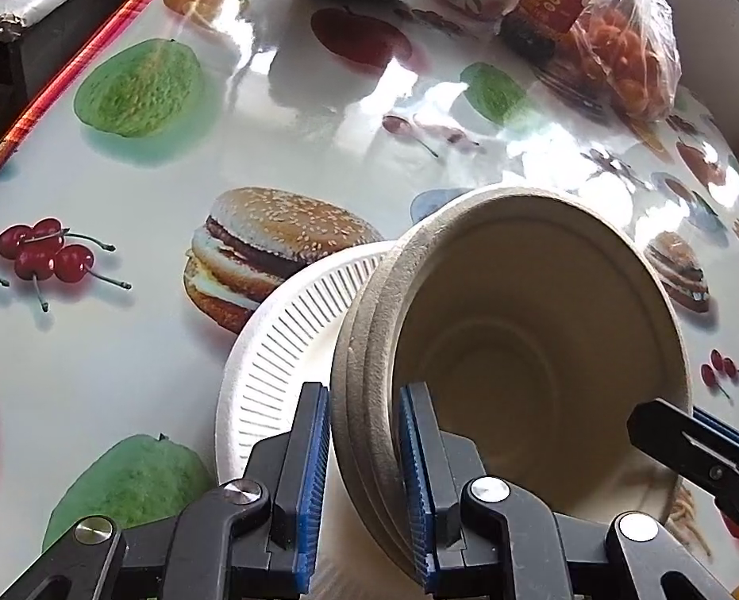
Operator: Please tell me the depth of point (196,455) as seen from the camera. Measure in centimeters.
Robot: Around 16.7cm
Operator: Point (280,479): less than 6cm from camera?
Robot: No
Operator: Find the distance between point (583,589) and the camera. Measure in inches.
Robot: Around 2.6in
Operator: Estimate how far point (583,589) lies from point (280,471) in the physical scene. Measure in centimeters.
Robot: Around 6.0cm
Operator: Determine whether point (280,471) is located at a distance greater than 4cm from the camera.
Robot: Yes
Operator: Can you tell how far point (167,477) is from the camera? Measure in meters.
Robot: Around 0.159m
